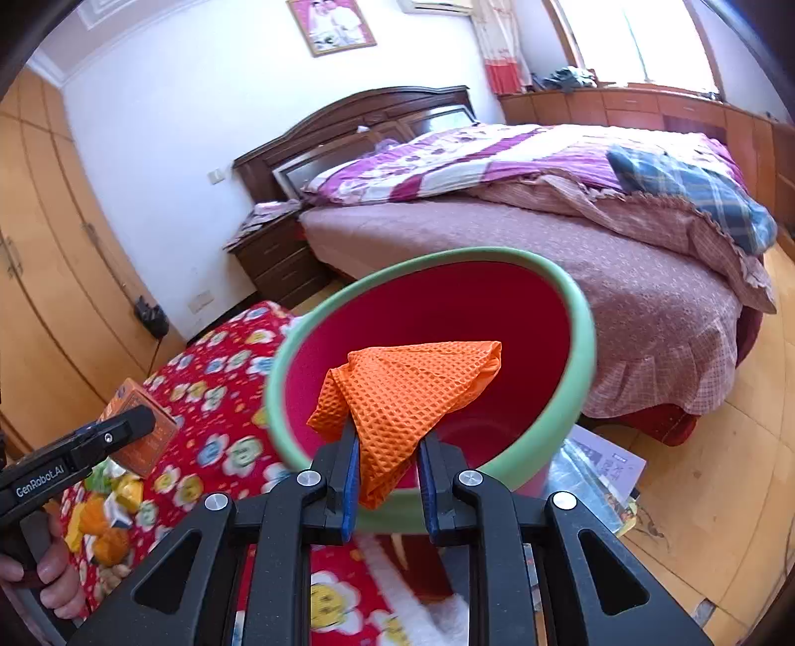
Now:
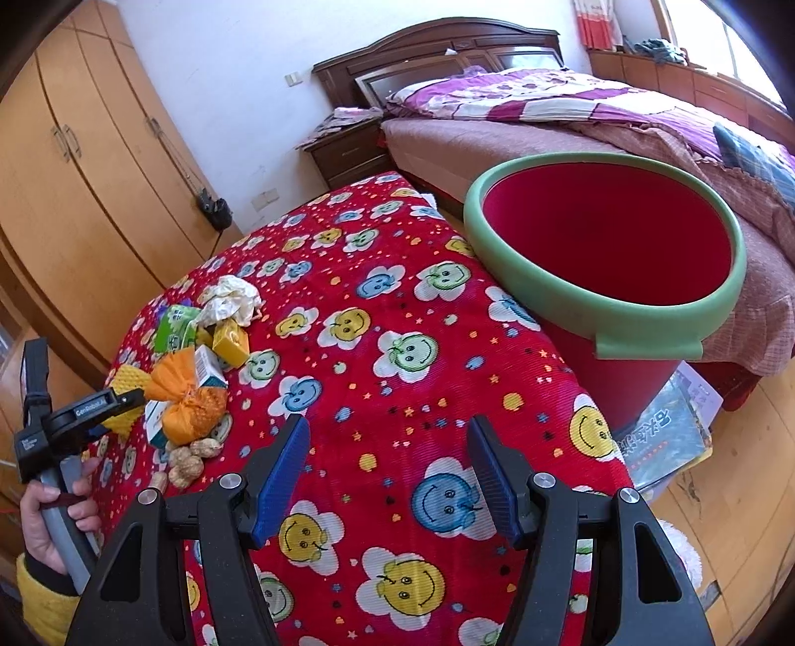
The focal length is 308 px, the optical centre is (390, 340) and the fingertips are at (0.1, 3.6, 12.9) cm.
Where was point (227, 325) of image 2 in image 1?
[123, 480]
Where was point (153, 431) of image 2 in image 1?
[90, 555]
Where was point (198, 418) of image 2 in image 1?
[112, 550]
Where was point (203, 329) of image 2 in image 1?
[113, 478]
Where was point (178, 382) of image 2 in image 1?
[96, 523]
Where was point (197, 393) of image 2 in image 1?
[109, 532]
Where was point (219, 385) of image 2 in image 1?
[123, 527]
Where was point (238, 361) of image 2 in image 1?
[133, 508]
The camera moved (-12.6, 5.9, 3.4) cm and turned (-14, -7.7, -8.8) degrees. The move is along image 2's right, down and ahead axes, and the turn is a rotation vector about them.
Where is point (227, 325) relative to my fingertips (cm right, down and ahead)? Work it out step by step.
Match in image 1: (123, 480)
Lens distortion: too large to triangulate
Depth by eye ≈ 22.1 cm
Right of the camera ≈ -13.0 cm
Down from the camera ≈ -1.2 cm
From the fingertips = (right, down, depth) − fingertips = (-13.0, -1.2, 22.1) − (0.1, 3.6, 12.9) = (-13.1, -4.8, 9.2) cm
Would closing now pinch that exact spot? no
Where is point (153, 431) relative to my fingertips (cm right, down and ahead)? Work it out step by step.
Match in image 1: (90, 555)
Lens distortion: too large to triangulate
Depth by eye ≈ 18.7 cm
Right of the camera ≈ -19.3 cm
Down from the camera ≈ 7.4 cm
From the fingertips = (right, down, depth) − fingertips = (-19.3, 7.4, 18.7) − (0.1, 3.6, 12.9) = (-19.4, 3.8, 5.8) cm
Would closing now pinch that exact spot? no
